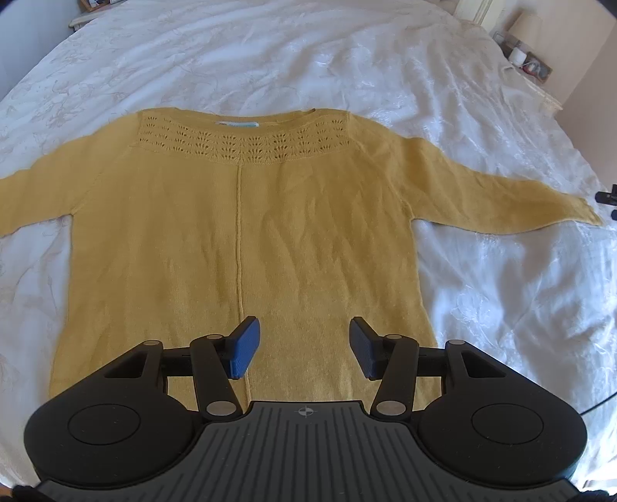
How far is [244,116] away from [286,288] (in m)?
0.263

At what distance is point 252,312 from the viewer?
0.259 m

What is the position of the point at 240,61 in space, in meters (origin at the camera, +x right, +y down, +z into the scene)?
(-0.124, -0.373, 0.443)

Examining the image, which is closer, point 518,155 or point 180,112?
point 180,112

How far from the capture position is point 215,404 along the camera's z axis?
6.2 centimetres

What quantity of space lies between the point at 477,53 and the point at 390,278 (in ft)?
3.416

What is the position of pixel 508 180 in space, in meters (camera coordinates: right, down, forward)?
(0.352, -0.133, 0.392)

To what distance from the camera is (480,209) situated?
14.40 inches

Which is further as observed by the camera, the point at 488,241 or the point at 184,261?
the point at 488,241

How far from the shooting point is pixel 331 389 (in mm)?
239

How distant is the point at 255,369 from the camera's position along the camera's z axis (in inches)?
9.37

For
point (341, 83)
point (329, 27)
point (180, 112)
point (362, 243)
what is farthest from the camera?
point (329, 27)

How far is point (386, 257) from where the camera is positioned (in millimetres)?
304

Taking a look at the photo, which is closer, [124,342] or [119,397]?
[119,397]

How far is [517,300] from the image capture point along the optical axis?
1.020ft

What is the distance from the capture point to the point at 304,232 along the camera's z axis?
307 mm

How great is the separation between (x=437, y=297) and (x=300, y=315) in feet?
0.511

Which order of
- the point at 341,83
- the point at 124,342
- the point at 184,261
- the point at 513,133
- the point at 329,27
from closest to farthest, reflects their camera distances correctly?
1. the point at 124,342
2. the point at 184,261
3. the point at 341,83
4. the point at 513,133
5. the point at 329,27

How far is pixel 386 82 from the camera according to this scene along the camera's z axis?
488 mm

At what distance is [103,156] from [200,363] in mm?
374

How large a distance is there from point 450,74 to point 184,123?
2.243 feet

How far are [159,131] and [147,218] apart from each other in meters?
0.142

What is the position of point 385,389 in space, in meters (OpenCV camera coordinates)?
(0.021, 0.035, 0.069)
